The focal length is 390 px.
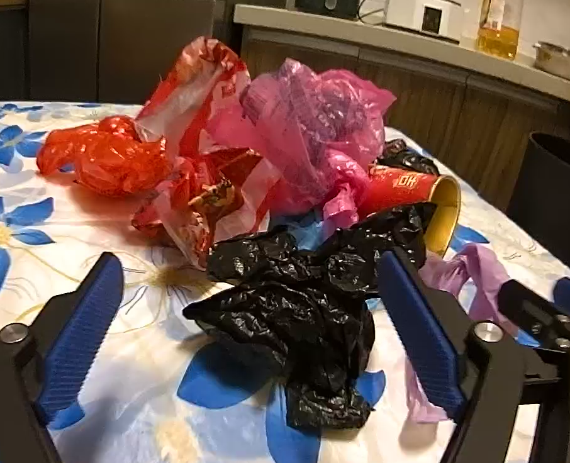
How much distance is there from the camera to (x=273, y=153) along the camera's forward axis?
228mm

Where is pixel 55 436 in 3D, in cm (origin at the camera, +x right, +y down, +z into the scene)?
(-8.7, 8.8, 11.7)

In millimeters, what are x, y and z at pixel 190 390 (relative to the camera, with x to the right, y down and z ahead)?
(-41, 75, 162)

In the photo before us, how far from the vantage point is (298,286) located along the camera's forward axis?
0.17m

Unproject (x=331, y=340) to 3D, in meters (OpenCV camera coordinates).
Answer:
(0.021, 0.049, 0.166)

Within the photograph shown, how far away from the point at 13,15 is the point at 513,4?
1714 mm

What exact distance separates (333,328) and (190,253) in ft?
0.29

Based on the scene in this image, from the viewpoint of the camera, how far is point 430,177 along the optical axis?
8.79 inches

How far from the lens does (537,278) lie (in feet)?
0.94

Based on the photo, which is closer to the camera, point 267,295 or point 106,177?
point 267,295

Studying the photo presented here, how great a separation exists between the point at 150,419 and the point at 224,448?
0.108ft

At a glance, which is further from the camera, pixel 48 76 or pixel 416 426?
pixel 48 76

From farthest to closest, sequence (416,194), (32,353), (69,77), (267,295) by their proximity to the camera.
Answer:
(69,77) > (416,194) > (267,295) > (32,353)

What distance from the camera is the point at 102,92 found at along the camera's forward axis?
954mm

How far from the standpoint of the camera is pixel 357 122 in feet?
0.79

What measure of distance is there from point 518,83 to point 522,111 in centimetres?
8.2

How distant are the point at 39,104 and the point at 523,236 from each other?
64.7cm

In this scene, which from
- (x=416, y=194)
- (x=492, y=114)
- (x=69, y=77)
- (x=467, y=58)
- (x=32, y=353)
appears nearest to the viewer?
(x=32, y=353)

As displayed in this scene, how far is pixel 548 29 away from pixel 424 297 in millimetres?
1648

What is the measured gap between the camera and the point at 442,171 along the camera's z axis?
49.5 cm

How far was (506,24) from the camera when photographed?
3.268 ft

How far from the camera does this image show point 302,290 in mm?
170

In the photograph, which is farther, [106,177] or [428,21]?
[428,21]
